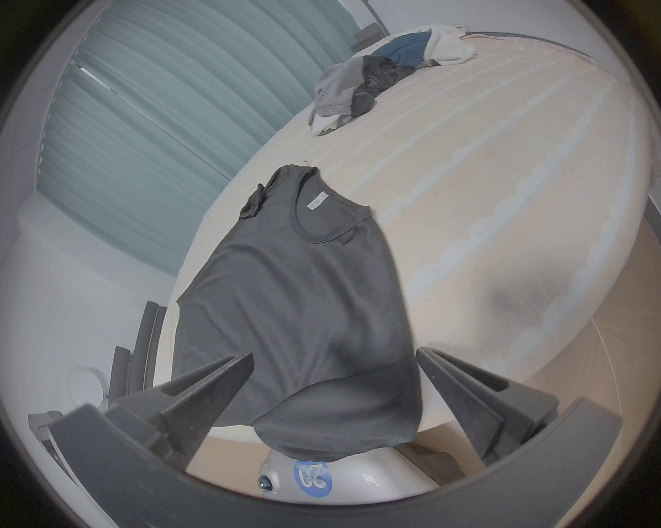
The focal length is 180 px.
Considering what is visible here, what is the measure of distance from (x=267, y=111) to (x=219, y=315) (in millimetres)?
1555

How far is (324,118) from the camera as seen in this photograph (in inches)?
13.47

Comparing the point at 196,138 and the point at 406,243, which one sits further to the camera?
the point at 196,138

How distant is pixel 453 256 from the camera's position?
0.370ft

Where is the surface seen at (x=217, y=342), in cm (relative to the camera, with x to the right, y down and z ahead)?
(-18.8, 13.1, 25.2)

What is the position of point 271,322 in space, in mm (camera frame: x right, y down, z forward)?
(-67, 67, 193)

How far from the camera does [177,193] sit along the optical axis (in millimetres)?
1308

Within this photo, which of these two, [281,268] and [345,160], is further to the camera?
[345,160]

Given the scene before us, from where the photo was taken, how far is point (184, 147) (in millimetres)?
1056

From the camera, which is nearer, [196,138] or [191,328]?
[191,328]

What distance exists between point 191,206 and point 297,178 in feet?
5.888

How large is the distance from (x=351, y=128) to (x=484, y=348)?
40.4cm

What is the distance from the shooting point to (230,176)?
4.520ft

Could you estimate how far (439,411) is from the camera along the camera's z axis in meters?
0.083

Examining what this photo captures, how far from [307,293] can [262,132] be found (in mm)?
1598

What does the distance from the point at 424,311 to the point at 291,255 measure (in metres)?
0.167

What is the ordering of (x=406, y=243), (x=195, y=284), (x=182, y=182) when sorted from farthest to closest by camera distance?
1. (x=182, y=182)
2. (x=195, y=284)
3. (x=406, y=243)

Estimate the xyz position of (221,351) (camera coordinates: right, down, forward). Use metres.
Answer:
(-0.170, 0.137, 0.235)

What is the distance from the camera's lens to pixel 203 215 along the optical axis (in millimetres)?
1556

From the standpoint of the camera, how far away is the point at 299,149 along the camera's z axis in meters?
0.440

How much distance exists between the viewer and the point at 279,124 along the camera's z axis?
1196mm

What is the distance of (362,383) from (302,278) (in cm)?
12.1

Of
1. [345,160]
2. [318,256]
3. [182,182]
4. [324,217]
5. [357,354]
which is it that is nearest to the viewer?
[357,354]
